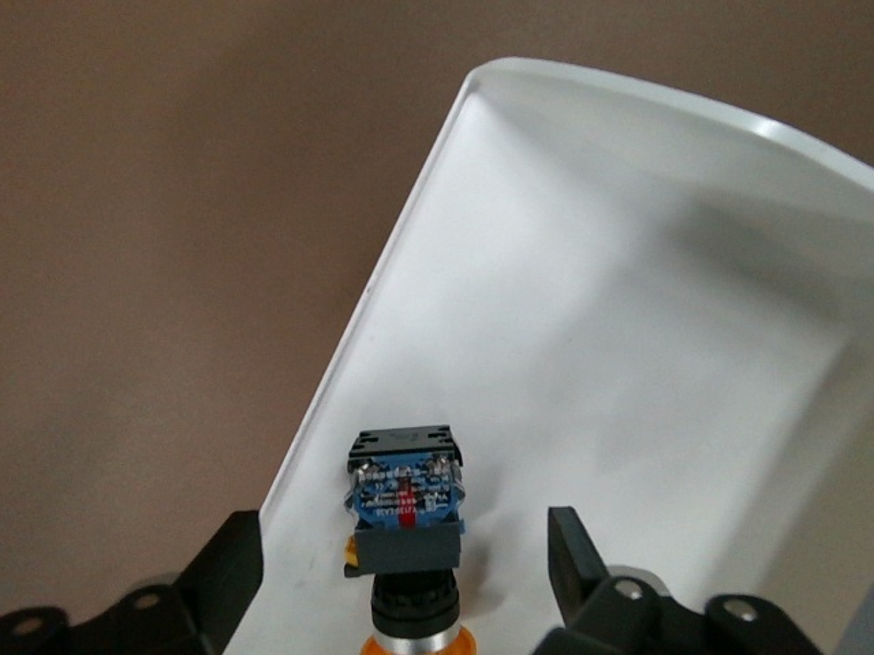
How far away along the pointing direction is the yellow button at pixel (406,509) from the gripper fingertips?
1 cm
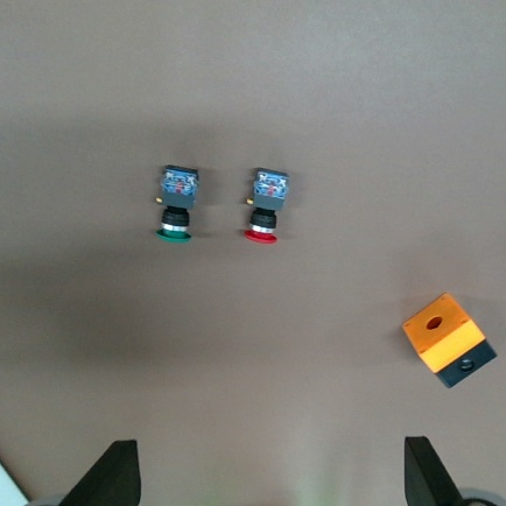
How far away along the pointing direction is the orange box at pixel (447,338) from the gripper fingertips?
34 cm
